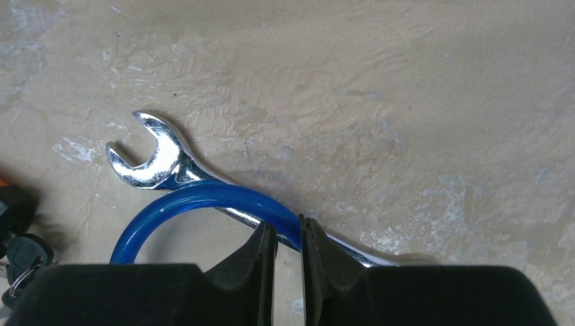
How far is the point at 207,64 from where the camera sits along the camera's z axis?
0.165 m

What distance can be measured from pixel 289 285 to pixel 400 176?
0.094m

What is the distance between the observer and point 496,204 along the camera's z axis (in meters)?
0.173

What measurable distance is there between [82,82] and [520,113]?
251mm

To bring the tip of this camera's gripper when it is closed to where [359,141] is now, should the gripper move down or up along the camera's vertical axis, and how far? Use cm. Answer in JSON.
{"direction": "up", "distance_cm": 4.1}

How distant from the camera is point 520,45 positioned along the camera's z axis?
0.161 metres

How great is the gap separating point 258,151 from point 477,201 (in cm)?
13.3

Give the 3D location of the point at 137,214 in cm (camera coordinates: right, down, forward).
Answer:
(-8.5, 2.6, 16.1)

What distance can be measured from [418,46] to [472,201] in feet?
0.311

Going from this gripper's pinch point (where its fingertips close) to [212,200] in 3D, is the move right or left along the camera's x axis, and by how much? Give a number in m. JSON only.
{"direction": "left", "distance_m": 0.040}

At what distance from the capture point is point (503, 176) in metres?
0.170

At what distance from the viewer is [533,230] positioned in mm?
174

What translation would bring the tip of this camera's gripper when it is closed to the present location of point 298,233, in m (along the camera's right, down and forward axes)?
(0.005, 0.007, 0.001)

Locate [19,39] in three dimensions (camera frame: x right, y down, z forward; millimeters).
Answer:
(-154, -72, 164)

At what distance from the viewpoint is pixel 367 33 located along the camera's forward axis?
16.1 cm

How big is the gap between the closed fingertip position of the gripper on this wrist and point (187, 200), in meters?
0.054

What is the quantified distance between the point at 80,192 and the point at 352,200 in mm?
164

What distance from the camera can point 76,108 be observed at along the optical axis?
0.554ft

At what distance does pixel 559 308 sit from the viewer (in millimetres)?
181

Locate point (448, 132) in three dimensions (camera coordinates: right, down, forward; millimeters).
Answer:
(89, -20, 168)

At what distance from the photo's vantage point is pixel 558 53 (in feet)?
0.528

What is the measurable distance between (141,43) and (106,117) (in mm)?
47
